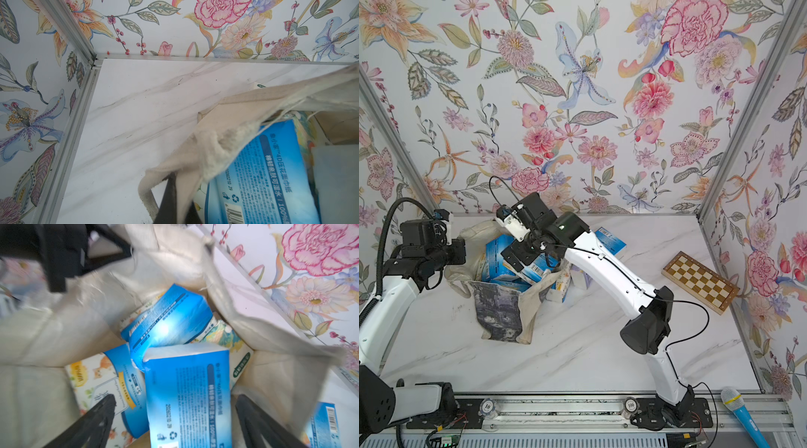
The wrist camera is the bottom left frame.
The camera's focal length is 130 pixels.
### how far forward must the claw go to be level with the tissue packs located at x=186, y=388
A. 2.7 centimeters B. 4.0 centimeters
A

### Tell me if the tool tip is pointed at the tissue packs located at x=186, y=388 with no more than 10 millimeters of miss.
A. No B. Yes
A

